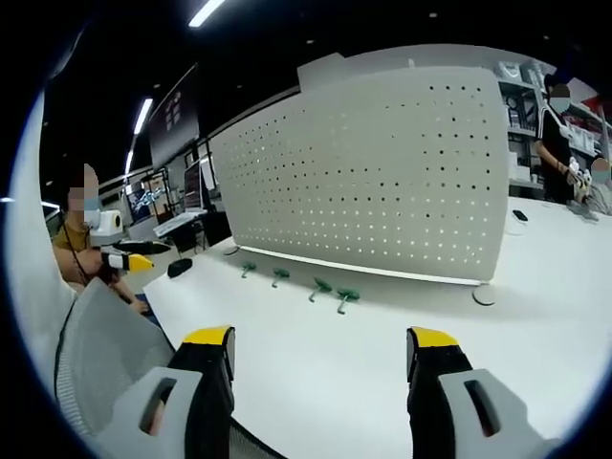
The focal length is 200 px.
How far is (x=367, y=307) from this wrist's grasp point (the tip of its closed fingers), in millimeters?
208

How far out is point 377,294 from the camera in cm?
33.8

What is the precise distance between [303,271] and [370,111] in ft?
1.159

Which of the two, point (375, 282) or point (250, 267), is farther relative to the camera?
point (250, 267)

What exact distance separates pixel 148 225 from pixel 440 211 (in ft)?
15.135

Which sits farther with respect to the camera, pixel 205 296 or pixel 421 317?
pixel 205 296

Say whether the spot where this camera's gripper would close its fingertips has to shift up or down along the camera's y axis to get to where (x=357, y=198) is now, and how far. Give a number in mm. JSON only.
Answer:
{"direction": "up", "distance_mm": 121}

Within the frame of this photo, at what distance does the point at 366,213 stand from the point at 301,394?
306 mm

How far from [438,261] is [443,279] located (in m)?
0.041

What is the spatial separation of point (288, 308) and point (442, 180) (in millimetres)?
336

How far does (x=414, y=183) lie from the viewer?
0.289m

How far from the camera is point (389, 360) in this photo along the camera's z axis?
0.688ft

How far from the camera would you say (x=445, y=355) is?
6.6 cm

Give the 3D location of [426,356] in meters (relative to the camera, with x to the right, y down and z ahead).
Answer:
(0.049, 0.054, 0.069)

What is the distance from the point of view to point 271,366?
22.7 cm

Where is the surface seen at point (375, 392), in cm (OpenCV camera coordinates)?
(6.5, 17.8, 17.1)

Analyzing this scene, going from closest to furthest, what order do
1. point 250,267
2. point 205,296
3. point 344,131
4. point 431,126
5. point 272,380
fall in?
point 272,380
point 431,126
point 344,131
point 205,296
point 250,267

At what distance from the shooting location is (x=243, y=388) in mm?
192

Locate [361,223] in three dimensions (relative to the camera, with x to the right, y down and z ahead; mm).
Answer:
(83, -22, 372)

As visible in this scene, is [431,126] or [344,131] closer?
[431,126]

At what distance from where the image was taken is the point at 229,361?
0.081 m

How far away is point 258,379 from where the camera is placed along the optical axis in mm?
207

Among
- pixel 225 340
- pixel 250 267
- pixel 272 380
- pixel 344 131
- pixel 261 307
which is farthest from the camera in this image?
pixel 250 267

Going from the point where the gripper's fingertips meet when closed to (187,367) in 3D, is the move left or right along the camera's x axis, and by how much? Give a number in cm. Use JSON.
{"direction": "left", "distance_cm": 6.6}

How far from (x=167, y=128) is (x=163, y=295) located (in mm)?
787

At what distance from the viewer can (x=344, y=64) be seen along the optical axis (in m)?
2.101

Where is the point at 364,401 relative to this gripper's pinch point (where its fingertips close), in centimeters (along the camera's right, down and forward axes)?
(4.1, 12.9, 3.6)
